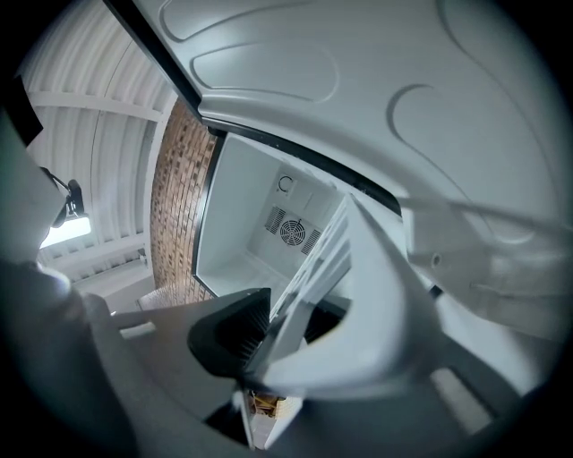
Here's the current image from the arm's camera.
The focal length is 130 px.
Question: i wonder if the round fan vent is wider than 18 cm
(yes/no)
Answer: No.

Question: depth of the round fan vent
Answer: 41.9 cm.

